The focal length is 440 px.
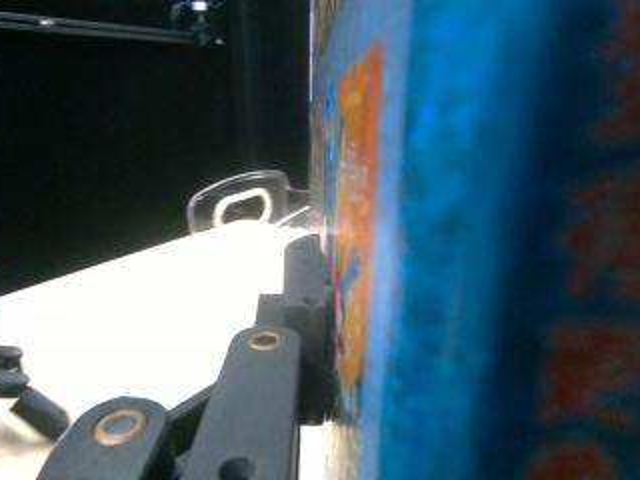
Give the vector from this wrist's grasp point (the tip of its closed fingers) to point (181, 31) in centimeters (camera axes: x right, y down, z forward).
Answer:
(-45.5, -68.8, 127.0)

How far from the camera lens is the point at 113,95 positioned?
1.241m

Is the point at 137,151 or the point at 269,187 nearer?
the point at 269,187

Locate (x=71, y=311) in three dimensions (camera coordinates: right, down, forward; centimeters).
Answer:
(-28.4, 8.1, 47.8)

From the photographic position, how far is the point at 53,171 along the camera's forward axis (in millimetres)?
1144

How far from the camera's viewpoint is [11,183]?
1.069 meters

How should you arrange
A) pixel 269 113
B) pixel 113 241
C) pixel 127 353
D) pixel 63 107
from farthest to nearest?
pixel 269 113, pixel 113 241, pixel 63 107, pixel 127 353

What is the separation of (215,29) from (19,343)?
1.306 meters

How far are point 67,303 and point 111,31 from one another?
1008 millimetres

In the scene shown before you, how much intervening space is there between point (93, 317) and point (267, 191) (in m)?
0.239

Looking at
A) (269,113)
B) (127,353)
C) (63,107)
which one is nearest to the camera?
(127,353)

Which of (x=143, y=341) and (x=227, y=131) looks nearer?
(x=143, y=341)

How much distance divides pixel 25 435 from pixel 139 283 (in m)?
0.254

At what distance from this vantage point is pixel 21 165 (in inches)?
42.53

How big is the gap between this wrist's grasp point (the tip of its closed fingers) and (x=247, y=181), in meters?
0.324

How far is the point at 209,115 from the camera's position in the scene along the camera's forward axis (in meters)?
1.527

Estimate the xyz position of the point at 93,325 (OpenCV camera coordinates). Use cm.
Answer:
(-24.3, 9.1, 45.0)

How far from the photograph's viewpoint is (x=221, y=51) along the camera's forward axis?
1.515m

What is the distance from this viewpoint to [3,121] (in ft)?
3.383

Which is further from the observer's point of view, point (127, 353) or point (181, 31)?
point (181, 31)

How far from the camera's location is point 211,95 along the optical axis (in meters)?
1.523

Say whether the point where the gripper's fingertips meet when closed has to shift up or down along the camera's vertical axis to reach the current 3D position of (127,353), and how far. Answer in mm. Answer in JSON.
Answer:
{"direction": "down", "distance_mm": 99}

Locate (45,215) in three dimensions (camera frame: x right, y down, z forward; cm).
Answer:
(-75.8, -6.9, 114.9)

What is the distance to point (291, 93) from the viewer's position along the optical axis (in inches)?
62.39

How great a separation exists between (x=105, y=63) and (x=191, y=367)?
1.145 m

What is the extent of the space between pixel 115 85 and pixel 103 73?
45 millimetres
